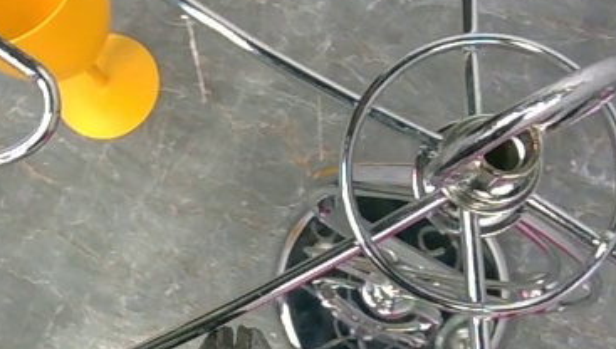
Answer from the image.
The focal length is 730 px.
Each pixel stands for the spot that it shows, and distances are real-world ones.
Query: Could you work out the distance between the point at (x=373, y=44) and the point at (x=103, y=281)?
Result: The segment joining the point at (x=373, y=44) and the point at (x=103, y=281) has a length of 23.8 cm.
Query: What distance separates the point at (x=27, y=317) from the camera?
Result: The point at (x=27, y=317) has a depth from the camera of 46.3 cm.
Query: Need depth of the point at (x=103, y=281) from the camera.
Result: The point at (x=103, y=281) appears at a camera distance of 46.7 cm.
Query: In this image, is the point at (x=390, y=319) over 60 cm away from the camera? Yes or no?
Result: No.
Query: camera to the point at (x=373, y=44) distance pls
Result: The point at (x=373, y=44) lies at roughly 49.9 cm from the camera.
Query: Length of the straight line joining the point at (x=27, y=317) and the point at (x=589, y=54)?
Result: The direct distance between the point at (x=27, y=317) and the point at (x=589, y=54) works out to 40.4 cm.
